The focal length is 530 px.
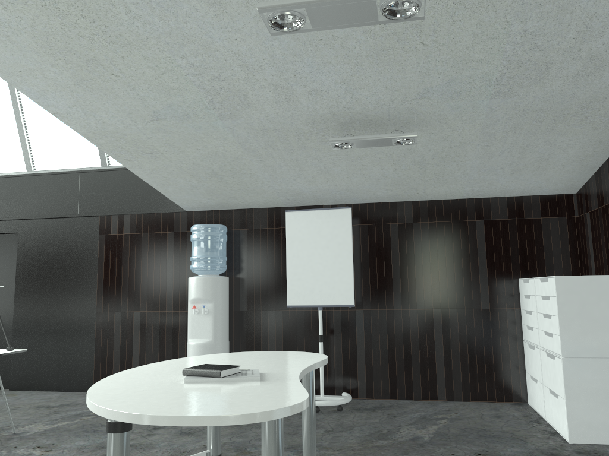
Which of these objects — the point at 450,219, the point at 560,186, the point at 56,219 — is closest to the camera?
the point at 560,186

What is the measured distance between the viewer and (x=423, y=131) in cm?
388

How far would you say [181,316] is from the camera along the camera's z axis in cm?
574

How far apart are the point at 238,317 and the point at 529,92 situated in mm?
3615

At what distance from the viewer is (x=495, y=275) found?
5.17m

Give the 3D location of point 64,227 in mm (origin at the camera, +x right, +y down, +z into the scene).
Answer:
(-2807, -10, 6168)

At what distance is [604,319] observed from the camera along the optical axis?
373cm

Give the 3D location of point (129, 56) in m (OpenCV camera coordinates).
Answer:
(-1.00, -0.98, 3.02)

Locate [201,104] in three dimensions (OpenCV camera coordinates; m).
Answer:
(-0.69, -0.83, 3.53)

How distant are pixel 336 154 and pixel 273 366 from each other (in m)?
2.22

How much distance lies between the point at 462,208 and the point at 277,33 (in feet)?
12.0

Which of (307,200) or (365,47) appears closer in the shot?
(365,47)

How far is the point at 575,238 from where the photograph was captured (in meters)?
5.07

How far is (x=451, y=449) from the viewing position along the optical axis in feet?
12.0

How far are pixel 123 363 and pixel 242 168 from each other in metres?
2.76

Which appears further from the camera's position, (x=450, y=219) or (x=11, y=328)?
(x=11, y=328)

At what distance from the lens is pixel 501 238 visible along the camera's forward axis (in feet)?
17.1

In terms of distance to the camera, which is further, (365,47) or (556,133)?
(556,133)

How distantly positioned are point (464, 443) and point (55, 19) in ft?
12.2

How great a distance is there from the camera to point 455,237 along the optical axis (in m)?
5.28

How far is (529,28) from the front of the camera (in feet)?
8.95

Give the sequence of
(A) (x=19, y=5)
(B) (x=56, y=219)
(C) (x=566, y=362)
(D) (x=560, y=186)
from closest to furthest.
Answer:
(A) (x=19, y=5) < (C) (x=566, y=362) < (D) (x=560, y=186) < (B) (x=56, y=219)

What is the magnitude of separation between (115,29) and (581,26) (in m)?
2.42
